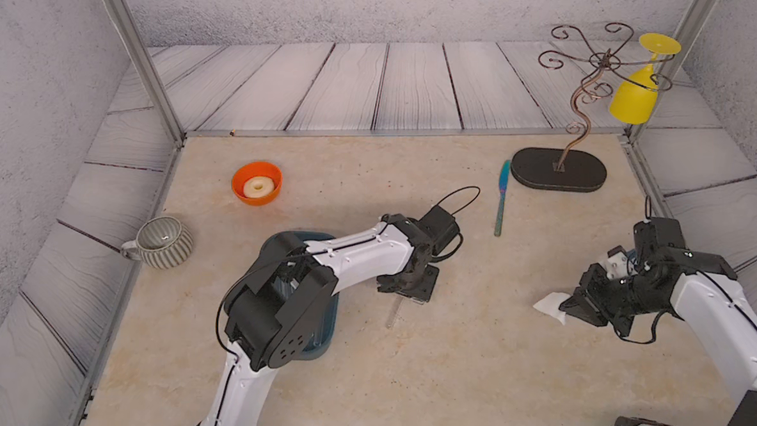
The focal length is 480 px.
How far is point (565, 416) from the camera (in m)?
0.808
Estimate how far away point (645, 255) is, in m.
0.697
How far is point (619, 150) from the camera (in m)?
1.208
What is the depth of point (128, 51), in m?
1.048
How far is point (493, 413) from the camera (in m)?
0.811
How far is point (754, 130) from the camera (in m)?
0.881
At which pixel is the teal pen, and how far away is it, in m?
(505, 177), 1.142 m
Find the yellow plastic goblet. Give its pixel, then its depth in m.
(634, 99), 0.990 m
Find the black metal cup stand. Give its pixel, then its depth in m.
(641, 70), 0.951 m
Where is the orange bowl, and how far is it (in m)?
(256, 184), 1.083 m
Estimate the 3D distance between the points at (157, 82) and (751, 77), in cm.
122.6
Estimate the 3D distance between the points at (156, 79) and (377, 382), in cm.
82.7
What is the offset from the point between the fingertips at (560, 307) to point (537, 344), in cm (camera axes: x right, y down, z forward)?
-2.1, 8.4, 5.8
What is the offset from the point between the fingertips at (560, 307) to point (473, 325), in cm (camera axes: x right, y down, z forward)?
-13.4, 5.7, 8.0
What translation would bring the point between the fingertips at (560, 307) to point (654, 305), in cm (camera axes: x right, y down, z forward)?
7.3, -4.8, -15.3
